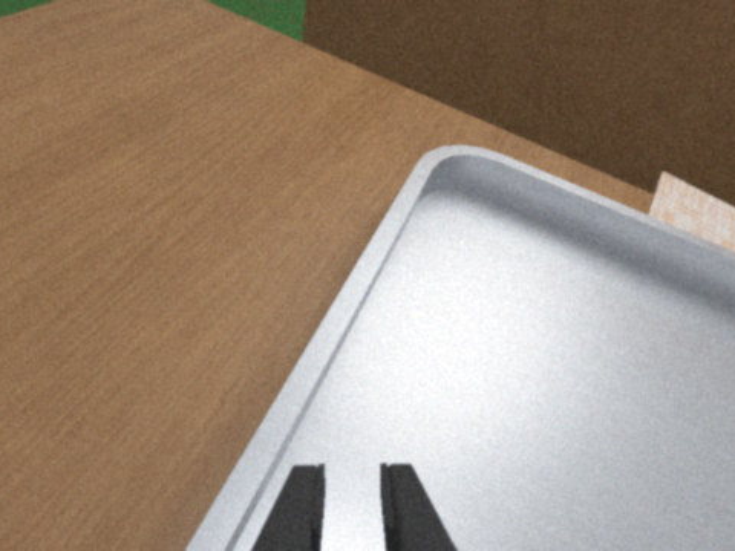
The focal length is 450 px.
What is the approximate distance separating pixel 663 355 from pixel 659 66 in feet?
1.436

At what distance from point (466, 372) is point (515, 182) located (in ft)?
0.369

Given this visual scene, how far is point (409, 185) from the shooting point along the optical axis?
0.202 meters

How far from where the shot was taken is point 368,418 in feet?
0.503

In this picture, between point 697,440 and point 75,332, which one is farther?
point 697,440

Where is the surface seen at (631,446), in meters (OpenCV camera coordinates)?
(0.098, 0.064, 0.169)

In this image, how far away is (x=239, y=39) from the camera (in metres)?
0.310

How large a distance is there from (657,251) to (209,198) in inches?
8.85

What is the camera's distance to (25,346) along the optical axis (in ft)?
0.483

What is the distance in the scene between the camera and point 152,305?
0.167 m

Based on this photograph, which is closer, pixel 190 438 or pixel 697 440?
pixel 190 438

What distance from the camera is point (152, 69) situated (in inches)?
10.39

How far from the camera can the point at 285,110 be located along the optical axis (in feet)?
0.875

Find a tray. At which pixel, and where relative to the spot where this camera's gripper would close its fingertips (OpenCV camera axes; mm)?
(559, 381), offset (80, -4, 79)

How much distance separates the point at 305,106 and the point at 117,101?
0.104 metres

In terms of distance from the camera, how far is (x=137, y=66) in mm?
263

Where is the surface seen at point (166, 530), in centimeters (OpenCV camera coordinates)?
(-5.7, 7.2, 12.5)
